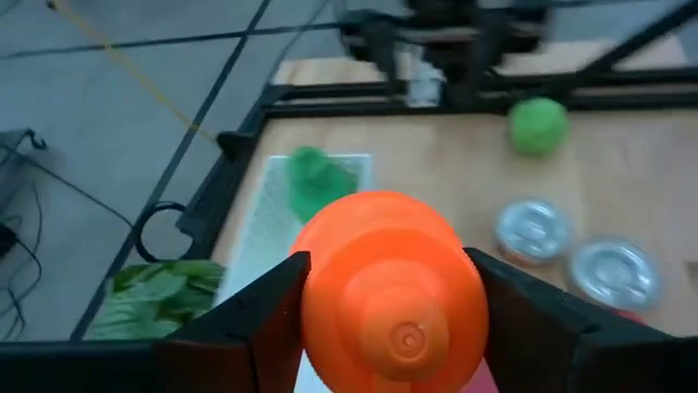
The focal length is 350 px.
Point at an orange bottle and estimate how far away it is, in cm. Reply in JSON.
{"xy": [394, 289], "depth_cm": 7.5}
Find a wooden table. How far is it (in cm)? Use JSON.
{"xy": [458, 174], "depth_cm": 53.5}
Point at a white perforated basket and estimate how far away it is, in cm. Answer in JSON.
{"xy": [262, 207], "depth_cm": 45.3}
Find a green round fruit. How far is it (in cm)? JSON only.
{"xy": [537, 123], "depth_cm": 47.8}
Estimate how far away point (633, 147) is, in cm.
49.5
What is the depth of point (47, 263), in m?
1.79
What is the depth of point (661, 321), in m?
0.38
